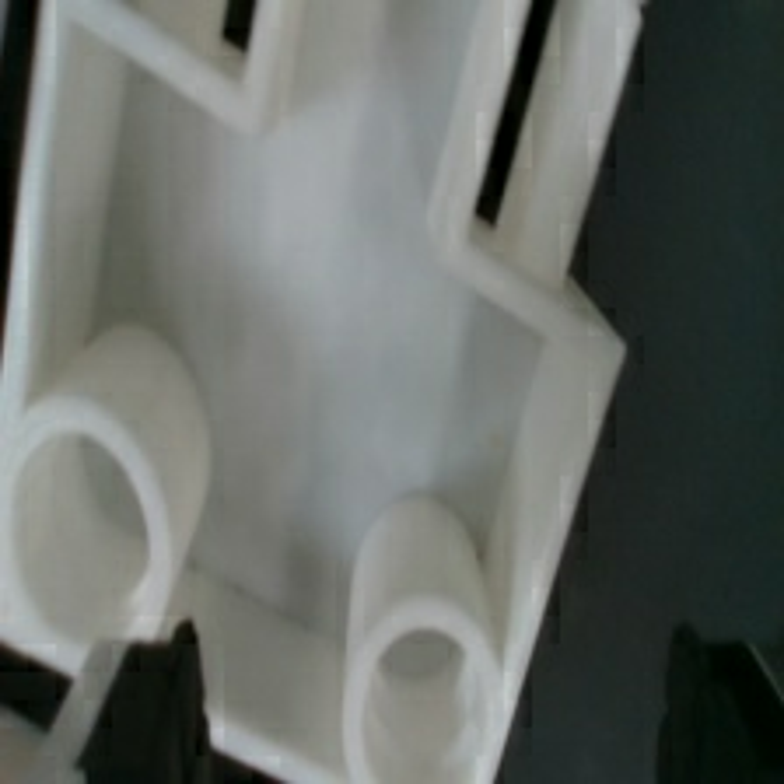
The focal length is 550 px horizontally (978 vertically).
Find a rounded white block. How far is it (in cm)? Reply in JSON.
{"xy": [421, 705], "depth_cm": 13.3}
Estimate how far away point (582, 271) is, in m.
0.12
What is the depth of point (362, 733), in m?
0.11
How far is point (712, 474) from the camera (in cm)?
13.6
